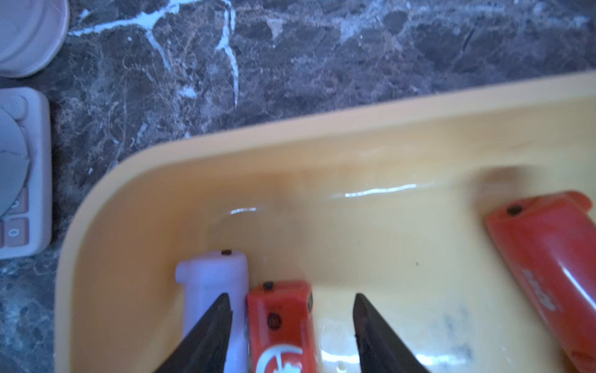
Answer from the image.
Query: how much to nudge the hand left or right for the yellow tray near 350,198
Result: 0.039 metres to the right.
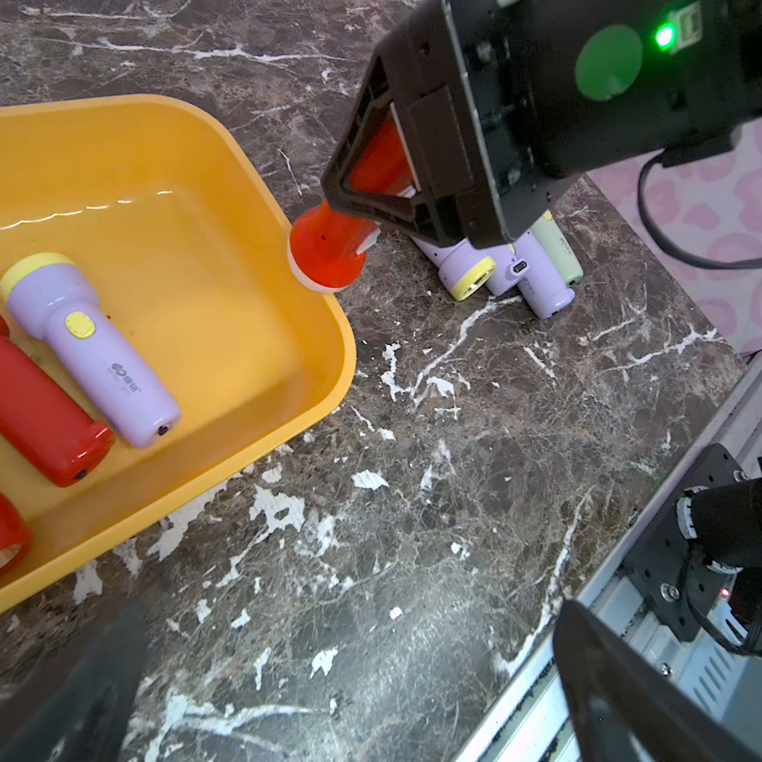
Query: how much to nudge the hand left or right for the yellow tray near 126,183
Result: 0.167 metres to the left.
